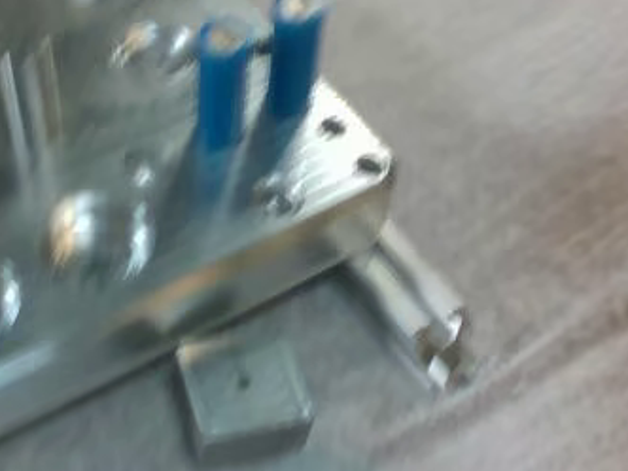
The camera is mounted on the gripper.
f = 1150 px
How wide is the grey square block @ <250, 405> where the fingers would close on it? 4.2 cm.
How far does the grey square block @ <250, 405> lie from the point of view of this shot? 39.6 cm.
